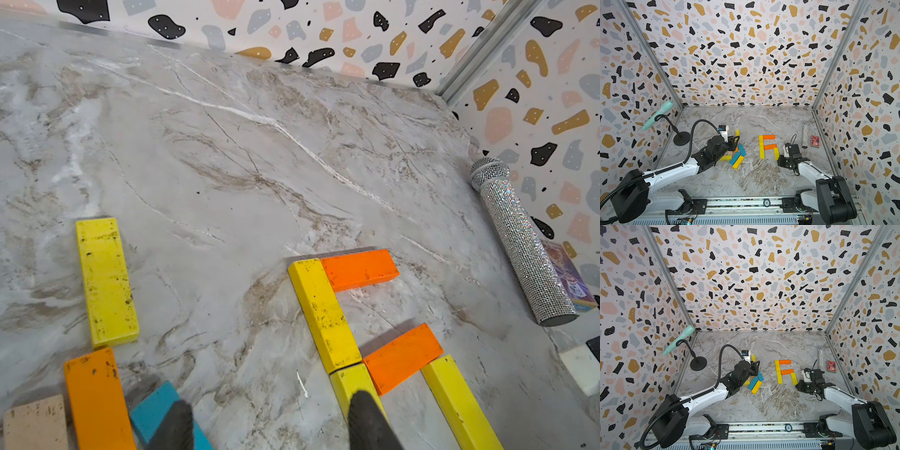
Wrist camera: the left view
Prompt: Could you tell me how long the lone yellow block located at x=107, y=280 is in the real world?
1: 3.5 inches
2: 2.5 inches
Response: 1

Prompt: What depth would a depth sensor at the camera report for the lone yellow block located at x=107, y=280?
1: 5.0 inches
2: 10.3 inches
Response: 2

